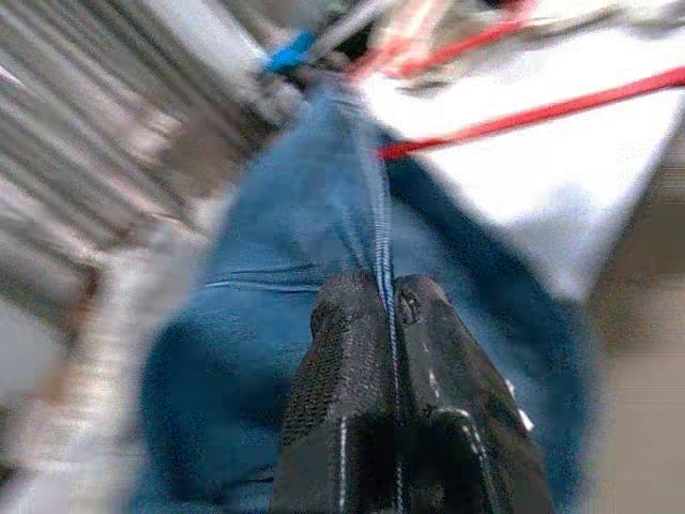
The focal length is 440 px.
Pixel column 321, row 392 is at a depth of 62 mm.
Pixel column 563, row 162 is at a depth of 323 mm.
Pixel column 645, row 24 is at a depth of 351 mm.
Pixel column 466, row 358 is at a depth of 66 mm.
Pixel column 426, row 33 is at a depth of 579 mm.
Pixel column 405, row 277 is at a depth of 85 mm.
